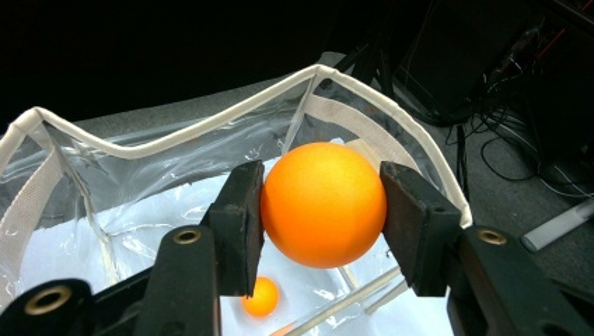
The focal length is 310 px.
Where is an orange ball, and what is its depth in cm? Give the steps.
Location: (258, 304)
Endpoints: (250, 314), (274, 283)
Apparent span = sqrt((274 - 250)^2 + (314 - 283)^2) = 39 px
Physical span: about 3.8 cm
Depth = focal length * physical span / apparent span = 310 * 3.8 / 39 = 30.2 cm
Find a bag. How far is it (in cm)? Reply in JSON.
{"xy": [97, 193], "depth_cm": 29.1}
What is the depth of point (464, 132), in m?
1.535
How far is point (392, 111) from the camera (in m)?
0.255
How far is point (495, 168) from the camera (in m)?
1.418
